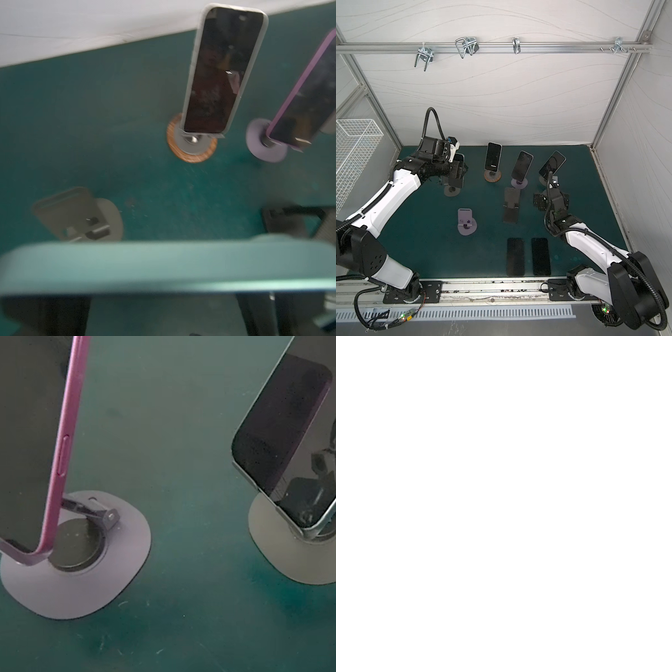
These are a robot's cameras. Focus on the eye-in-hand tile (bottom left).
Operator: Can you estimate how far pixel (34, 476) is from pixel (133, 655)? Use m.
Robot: Straight line: 0.100 m.
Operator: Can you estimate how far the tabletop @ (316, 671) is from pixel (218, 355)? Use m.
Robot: Straight line: 0.274 m.
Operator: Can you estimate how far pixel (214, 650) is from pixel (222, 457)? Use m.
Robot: Straight line: 0.136 m.
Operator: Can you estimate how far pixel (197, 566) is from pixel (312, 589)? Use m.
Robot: Straight line: 0.071 m.
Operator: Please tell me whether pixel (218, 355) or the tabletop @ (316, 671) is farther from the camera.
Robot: I think pixel (218, 355).
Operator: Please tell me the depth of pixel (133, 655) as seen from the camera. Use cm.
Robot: Approximately 24.3 cm.
